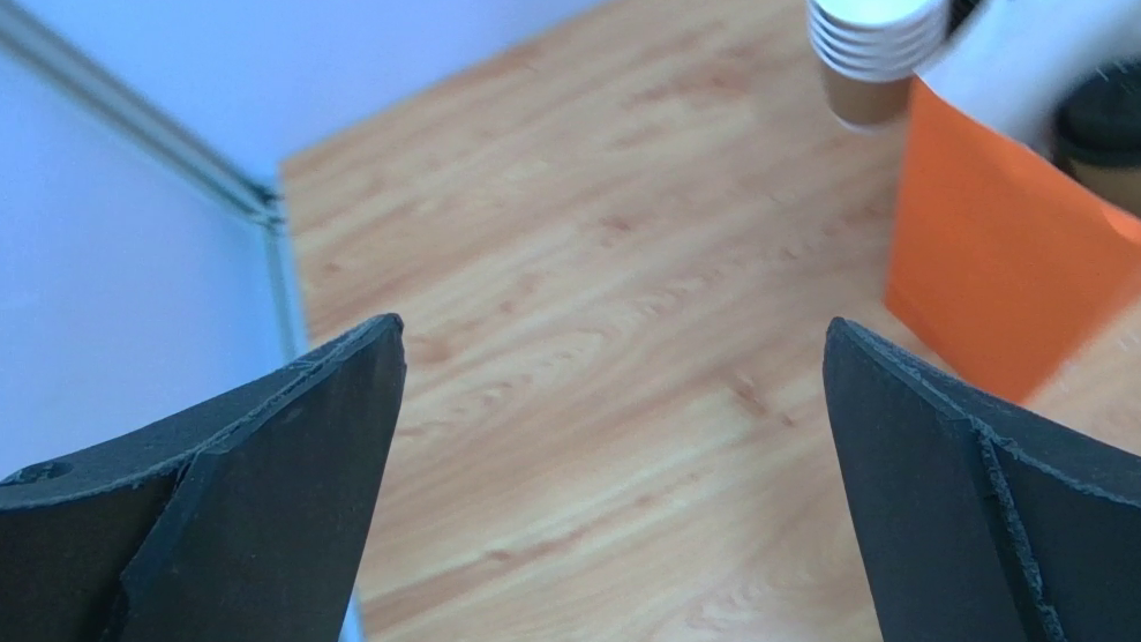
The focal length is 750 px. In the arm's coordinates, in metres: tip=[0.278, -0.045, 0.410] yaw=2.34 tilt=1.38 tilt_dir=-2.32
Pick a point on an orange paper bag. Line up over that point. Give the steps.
Orange paper bag: at (993, 251)
Spot straight below the gripper: (775, 552)
Offset right in the image: about 0.128 m
Offset up in the image: about 0.113 m
Image right, in the arm's axes = (cos(yaw), sin(yaw)) = (cos(2.34), sin(2.34)) = (-0.696, 0.718)
Image up, in the arm's axes = (-sin(yaw), cos(yaw)) = (-0.718, -0.696)
Move = offset right * image right + offset up * image up = 0.128 * (-0.696, 0.718) + 0.113 * (-0.718, -0.696) = (-0.170, 0.013) m
Goal = tip + move = (0.278, -0.045) + (-0.170, 0.013) = (0.108, -0.032) m
Distance to move = sqrt((-0.170)^2 + 0.013^2) = 0.170 m
Lined up already (within 0.02 m)? 0.170 >= 0.02, so no
